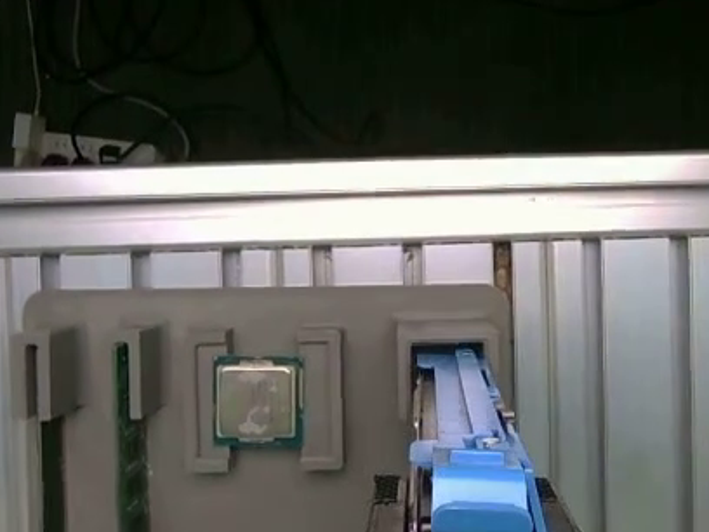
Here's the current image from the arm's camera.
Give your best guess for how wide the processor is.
36 mm.

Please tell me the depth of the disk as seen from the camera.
182 mm.

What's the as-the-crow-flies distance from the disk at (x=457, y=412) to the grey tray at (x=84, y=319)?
186 mm.

